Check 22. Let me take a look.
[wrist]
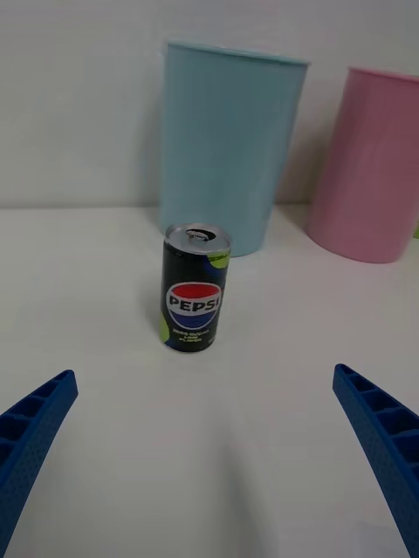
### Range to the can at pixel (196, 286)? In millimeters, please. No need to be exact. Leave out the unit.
258

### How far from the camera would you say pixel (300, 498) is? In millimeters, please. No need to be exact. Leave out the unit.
203

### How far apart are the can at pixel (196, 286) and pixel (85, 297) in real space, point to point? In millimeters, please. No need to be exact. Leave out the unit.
151

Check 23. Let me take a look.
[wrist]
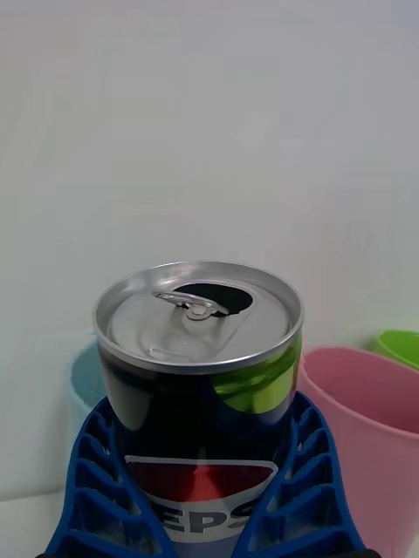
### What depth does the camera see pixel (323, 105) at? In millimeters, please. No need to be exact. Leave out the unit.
392

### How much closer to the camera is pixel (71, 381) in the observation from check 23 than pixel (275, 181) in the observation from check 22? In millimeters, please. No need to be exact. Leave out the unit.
138

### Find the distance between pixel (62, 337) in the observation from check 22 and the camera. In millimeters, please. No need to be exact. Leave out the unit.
300

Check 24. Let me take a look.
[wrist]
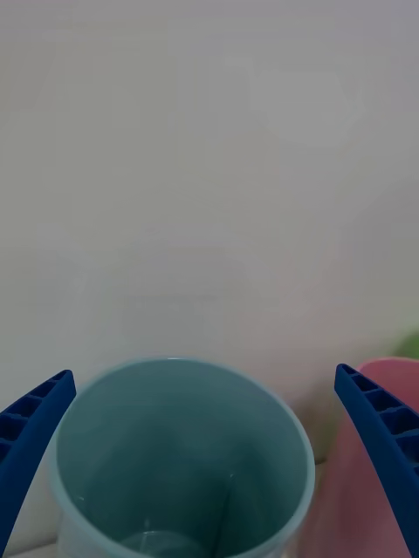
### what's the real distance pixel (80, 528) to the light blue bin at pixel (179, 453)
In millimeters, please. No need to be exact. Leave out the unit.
170

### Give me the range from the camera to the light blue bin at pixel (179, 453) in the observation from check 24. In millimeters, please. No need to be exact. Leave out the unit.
321

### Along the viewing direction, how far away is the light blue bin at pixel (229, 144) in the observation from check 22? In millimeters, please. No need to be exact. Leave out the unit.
365

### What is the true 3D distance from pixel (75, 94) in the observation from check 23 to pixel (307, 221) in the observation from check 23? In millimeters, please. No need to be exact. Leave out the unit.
287

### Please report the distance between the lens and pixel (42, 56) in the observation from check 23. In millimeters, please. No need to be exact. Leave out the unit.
290

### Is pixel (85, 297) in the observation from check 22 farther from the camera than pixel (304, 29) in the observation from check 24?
yes

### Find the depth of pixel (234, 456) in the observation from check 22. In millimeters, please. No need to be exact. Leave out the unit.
222

